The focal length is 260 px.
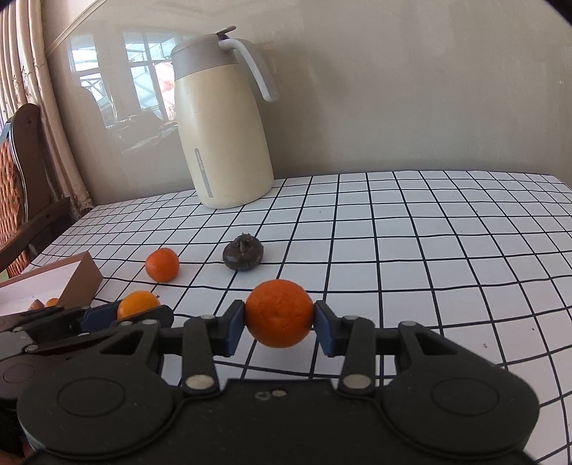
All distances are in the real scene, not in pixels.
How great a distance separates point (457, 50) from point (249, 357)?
0.533m

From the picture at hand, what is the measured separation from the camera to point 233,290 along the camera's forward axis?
25.4 centimetres

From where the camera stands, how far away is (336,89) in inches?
15.51

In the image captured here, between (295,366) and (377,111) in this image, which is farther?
(377,111)

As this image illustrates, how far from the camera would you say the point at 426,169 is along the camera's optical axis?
0.424 metres

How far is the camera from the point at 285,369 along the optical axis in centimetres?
17.3

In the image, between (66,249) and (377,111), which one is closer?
(377,111)

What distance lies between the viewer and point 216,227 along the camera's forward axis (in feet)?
1.227

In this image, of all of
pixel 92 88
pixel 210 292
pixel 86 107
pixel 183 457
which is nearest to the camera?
pixel 183 457

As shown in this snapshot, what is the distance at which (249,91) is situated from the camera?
0.353 m

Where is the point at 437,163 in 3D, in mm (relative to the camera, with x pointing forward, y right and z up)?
(411, 288, 146)

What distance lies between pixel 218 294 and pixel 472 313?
0.231 metres

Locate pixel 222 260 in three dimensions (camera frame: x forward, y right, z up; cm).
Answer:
(28.0, -6.0, -1.8)

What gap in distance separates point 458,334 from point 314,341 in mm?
112

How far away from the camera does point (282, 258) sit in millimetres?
282

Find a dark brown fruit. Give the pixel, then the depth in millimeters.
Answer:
[243, 252], 265 millimeters

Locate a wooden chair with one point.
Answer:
(21, 186)

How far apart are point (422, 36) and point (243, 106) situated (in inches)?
12.92

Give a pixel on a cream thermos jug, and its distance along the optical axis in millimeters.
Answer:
[222, 122], 345 millimeters

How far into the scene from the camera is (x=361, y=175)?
1.412 ft
